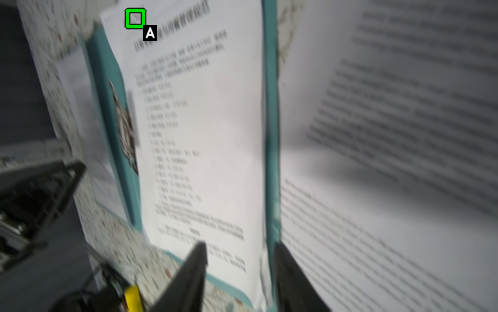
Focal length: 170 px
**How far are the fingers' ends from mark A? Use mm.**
236 millimetres.

